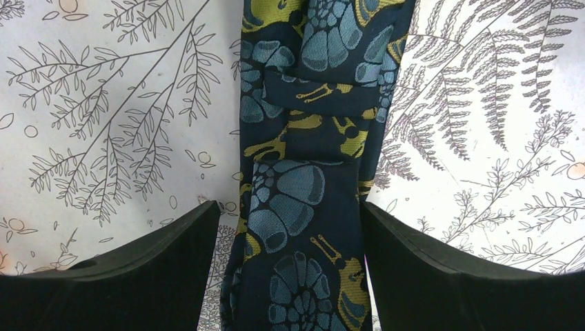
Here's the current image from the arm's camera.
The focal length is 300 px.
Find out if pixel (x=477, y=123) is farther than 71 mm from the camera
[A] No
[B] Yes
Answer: [B]
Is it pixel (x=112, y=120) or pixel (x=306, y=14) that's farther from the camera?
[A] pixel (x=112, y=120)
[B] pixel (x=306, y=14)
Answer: [A]
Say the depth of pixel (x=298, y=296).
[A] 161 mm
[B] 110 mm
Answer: [B]
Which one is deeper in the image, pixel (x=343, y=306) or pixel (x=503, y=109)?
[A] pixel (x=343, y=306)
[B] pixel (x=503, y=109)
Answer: [B]
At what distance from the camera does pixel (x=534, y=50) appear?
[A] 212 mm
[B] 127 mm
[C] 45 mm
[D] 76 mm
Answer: [B]
